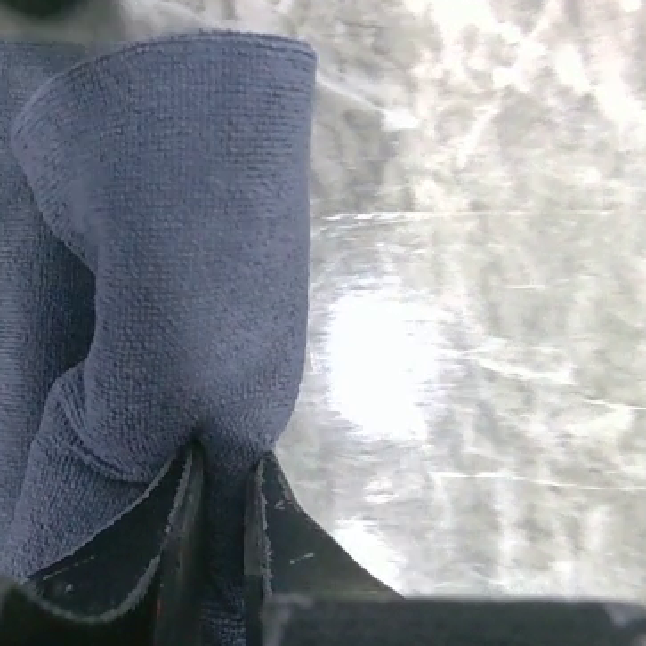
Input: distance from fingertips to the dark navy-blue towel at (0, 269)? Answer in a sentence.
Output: Distance is 6.8 centimetres.
